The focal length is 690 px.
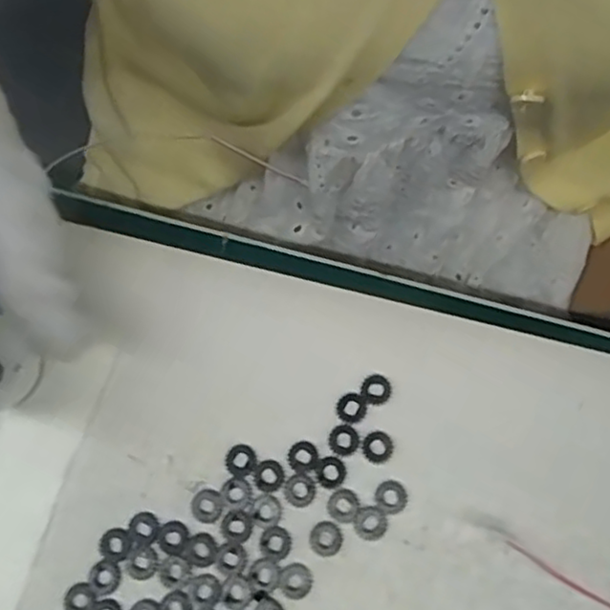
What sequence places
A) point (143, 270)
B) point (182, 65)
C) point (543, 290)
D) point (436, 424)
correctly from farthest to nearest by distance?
point (543, 290) → point (182, 65) → point (143, 270) → point (436, 424)

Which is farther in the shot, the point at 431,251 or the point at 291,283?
the point at 431,251

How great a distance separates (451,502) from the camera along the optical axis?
22.8 centimetres

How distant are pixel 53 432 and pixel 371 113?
171 mm

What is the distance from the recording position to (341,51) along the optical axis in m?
0.239

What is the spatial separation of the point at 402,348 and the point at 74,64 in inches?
13.52

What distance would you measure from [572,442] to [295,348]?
0.099m

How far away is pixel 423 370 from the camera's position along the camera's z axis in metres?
0.238

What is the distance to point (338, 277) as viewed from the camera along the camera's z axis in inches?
10.04

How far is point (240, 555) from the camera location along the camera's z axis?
231 mm

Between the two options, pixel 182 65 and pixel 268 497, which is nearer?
pixel 268 497

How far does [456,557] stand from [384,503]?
0.092 feet

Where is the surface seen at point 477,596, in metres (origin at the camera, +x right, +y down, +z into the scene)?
(0.055, 0.092, 0.222)

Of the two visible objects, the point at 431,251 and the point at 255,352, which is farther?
the point at 431,251

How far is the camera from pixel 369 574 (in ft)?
0.745

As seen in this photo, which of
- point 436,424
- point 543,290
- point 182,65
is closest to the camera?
point 436,424

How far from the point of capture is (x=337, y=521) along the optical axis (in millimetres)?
229

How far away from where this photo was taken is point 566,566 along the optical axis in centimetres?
22.1

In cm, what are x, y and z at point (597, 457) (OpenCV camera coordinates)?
(9.7, 5.0, 22.7)

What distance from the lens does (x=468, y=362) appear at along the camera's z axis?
236 mm

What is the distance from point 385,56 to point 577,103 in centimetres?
8.7

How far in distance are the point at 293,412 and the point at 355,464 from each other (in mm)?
27

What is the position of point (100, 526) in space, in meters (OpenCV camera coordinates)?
(-0.068, 0.073, 0.239)
